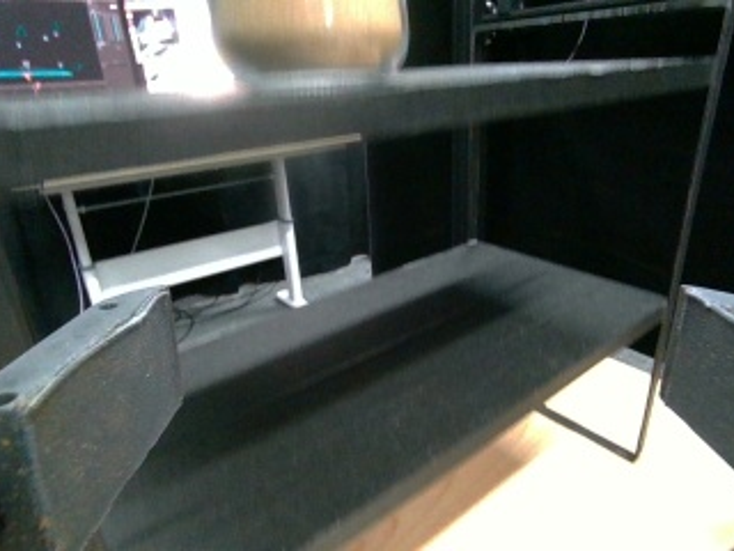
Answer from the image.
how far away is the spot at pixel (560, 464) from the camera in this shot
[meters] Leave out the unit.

0.365

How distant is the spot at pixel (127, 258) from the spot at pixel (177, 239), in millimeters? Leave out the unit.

209

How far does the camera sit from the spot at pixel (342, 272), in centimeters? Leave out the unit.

210.8

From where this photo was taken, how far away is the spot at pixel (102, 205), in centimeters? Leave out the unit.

144.8

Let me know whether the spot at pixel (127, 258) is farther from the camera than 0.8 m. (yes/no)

yes

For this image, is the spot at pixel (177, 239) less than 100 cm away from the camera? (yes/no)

no

